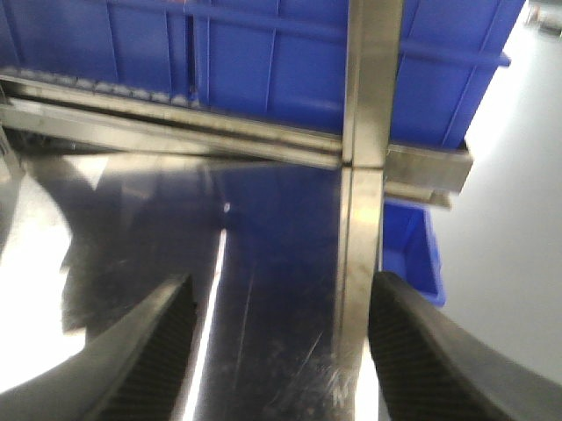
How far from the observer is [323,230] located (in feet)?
1.73

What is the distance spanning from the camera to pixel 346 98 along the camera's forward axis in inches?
23.10

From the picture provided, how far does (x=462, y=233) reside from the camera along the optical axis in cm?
165.9

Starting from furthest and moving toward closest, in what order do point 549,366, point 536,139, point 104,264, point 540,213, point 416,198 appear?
point 536,139 > point 540,213 > point 549,366 > point 416,198 > point 104,264

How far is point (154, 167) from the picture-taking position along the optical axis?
0.66 m

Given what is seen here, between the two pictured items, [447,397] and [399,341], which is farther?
[399,341]

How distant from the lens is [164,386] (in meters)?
0.09

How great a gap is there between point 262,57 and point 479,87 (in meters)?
0.33

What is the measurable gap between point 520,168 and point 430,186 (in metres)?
1.53

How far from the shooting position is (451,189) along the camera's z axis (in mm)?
688

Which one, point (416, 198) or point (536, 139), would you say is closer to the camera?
point (416, 198)

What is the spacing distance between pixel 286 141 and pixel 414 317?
24.07 inches

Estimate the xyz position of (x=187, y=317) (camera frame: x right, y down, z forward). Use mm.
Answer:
(-24, 32, 113)

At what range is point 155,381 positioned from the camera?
0.09 meters

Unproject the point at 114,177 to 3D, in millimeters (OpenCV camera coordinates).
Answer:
(-243, -28, 642)

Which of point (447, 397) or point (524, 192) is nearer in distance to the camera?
point (447, 397)

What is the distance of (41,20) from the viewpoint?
0.75 meters

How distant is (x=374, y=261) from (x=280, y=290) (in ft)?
0.36

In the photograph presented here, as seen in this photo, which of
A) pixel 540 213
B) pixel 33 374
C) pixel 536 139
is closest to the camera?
pixel 33 374

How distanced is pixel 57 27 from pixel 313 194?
537mm

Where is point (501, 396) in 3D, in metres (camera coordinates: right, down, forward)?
(0.032, 0.029, 0.063)

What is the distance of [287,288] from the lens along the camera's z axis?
0.45m

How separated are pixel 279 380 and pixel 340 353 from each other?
59 mm
